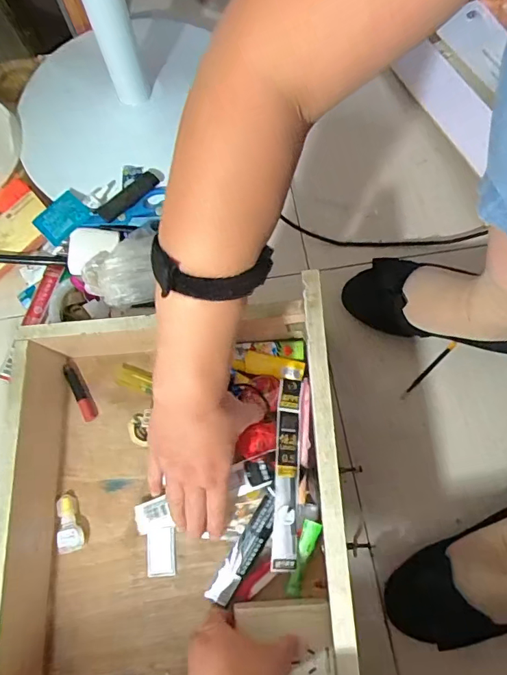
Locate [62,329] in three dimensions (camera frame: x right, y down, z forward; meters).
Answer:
(-0.192, -0.008, 0.454)

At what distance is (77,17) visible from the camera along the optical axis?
0.65 m

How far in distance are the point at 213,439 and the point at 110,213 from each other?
0.32m

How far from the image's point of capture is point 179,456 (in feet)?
1.25

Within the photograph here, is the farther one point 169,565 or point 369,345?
point 369,345

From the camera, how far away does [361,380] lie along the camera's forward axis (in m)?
0.54

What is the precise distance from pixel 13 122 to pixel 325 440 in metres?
0.55

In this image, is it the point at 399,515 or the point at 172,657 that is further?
the point at 399,515

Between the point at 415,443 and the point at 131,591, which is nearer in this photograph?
the point at 131,591

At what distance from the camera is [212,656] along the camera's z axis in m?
0.33

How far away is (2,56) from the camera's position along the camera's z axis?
0.62 metres

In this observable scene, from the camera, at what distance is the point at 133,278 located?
47.7 centimetres

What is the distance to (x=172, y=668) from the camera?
16.79 inches

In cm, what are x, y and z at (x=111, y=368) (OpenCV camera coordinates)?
(-16.4, 3.6, 52.3)

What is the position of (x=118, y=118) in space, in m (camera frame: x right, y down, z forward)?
(-0.205, -0.333, 0.688)

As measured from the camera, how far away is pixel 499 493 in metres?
0.49

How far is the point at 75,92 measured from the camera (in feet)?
2.09

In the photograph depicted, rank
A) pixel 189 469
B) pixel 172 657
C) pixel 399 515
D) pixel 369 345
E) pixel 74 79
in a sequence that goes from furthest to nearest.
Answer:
1. pixel 74 79
2. pixel 369 345
3. pixel 399 515
4. pixel 172 657
5. pixel 189 469

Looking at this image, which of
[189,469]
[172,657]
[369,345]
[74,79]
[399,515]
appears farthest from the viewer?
[74,79]

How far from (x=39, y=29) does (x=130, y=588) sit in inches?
27.97

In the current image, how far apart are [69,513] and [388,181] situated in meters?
0.56

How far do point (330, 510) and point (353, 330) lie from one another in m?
0.28

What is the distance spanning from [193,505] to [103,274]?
0.25 meters
